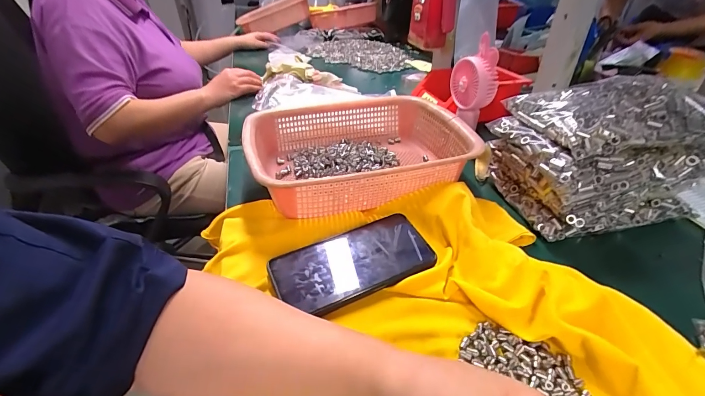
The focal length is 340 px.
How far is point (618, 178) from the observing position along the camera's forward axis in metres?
0.34

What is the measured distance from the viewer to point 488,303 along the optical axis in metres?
0.32

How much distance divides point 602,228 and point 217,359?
16.90 inches

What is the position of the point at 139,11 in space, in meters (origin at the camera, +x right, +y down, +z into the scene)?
(-0.486, -0.428, 0.782)

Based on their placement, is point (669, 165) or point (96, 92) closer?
point (669, 165)

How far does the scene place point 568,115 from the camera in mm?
371

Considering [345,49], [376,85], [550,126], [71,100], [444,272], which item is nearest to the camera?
[444,272]

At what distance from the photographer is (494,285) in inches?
12.74

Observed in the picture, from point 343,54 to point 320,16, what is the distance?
28.5 centimetres

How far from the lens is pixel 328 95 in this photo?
0.69m

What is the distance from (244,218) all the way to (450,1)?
54.7cm

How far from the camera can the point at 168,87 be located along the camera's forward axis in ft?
2.63

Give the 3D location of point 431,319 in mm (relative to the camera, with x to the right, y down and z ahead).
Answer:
(73, 113, 316)

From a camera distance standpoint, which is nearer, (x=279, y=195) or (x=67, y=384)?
(x=67, y=384)

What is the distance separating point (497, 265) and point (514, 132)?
0.18 meters

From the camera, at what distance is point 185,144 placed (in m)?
0.91

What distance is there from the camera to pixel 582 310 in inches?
11.42

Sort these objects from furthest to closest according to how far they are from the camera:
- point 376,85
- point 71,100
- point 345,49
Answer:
1. point 345,49
2. point 376,85
3. point 71,100

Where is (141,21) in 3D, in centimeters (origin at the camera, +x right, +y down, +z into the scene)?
(-48.2, -40.3, 78.1)

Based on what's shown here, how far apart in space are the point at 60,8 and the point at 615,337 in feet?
3.18

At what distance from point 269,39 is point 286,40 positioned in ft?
0.23

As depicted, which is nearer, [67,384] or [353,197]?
[67,384]

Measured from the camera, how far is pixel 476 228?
1.184 ft
